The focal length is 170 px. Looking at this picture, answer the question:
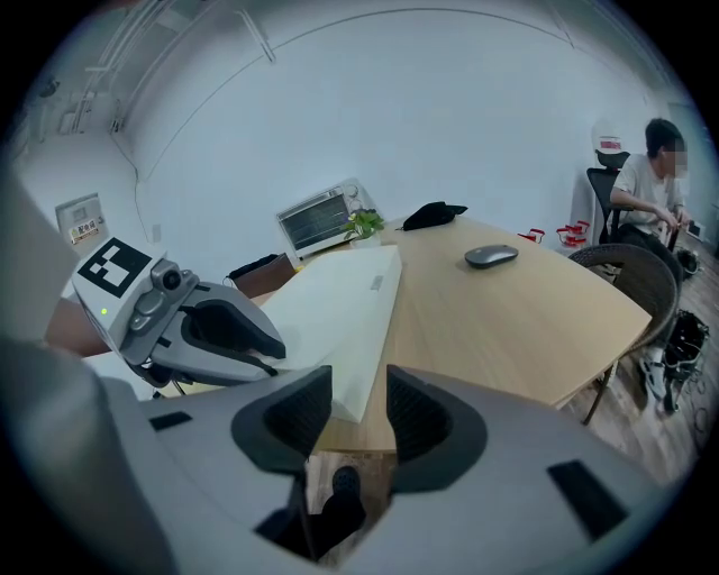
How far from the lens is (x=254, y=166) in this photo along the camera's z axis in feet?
2.660

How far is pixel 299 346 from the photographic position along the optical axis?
14.8 centimetres

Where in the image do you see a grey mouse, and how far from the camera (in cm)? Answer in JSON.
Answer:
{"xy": [492, 257], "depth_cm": 25.1}

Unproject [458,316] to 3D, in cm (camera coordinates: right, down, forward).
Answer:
(13.1, 4.1, 20.0)

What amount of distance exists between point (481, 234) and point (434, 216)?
0.258 metres

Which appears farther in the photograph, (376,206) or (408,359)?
(376,206)

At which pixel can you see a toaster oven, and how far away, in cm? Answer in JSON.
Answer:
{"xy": [319, 219], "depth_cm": 73.5}

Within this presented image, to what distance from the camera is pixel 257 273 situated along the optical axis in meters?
0.542

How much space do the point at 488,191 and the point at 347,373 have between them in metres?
1.217

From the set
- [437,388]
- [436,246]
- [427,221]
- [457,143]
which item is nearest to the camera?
[437,388]

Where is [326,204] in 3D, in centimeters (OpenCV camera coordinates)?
(-13.9, -34.7, 68.9)

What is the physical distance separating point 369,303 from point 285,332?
9.6cm

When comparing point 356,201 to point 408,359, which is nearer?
point 408,359

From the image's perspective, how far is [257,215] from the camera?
37.78 inches

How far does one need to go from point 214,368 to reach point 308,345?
8.0 centimetres

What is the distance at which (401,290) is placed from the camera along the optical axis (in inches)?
11.80

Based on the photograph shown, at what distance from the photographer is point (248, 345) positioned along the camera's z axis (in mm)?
146

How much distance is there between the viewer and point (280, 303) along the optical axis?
22.8 centimetres

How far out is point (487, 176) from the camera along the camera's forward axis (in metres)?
0.758
